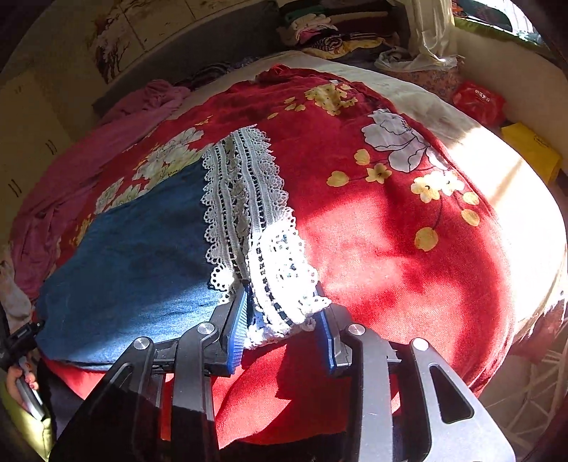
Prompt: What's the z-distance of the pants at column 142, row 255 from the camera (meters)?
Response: ~0.180 m

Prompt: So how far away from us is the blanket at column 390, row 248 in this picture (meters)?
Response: ~0.116 m

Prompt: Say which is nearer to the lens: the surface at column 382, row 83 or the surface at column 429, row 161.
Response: the surface at column 429, row 161

